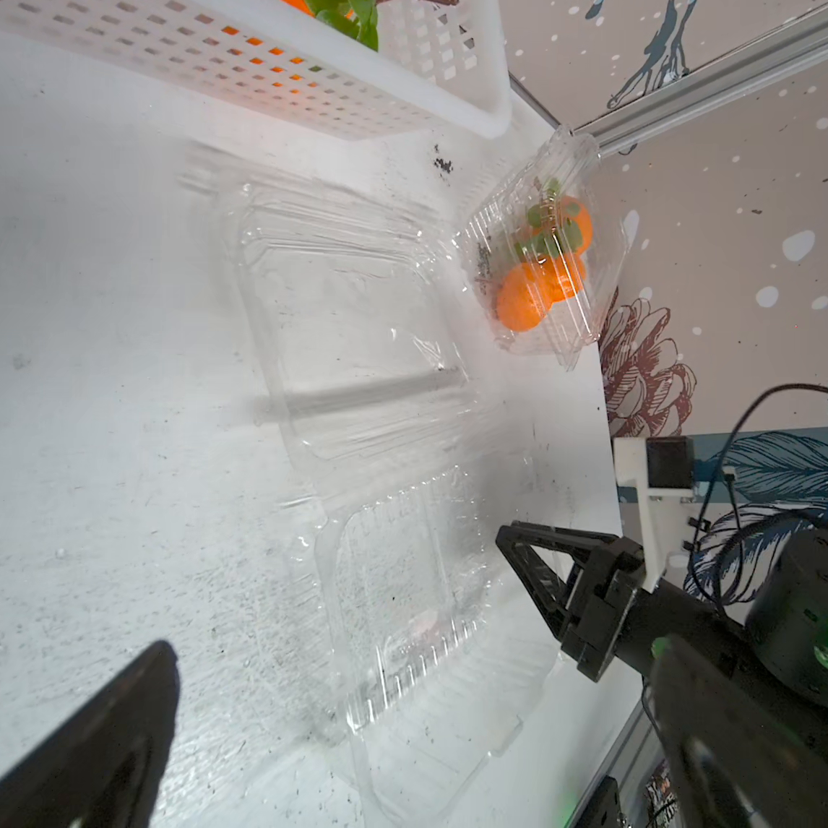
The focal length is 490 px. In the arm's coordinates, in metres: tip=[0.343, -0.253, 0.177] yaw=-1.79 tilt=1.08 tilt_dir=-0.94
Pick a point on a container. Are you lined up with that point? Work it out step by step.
Container: pixel (173, 19)
Spot straight below the gripper: (98, 592)
Error right in the picture: about -0.027 m, after correcting for the viewing angle (in raw pixels, the point is right of the landing spot)
Error up in the picture: about 0.193 m
Picture right, in the arm's axes = (cos(yaw), sin(yaw)) = (cos(-1.79), sin(-1.79)) = (-0.217, -0.976)
Picture up, in the arm's axes = (-sin(yaw), cos(yaw)) = (0.976, -0.217)
Move = error right * picture right + error up * picture up = -0.027 * (-0.217, -0.976) + 0.193 * (0.976, -0.217) = (0.194, -0.016) m
Goal = tip + move = (0.343, -0.253) + (0.194, -0.016) = (0.537, -0.269) m
Distance to move = sqrt(0.194^2 + (-0.016)^2) = 0.195 m
Lined up (within 0.02 m)? 0.195 >= 0.02, so no
